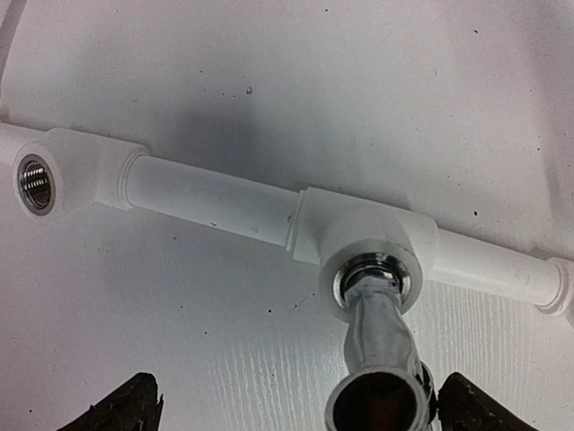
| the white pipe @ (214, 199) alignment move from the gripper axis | 39 mm to the left and 37 mm up |
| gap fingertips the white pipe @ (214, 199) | 89 mm |
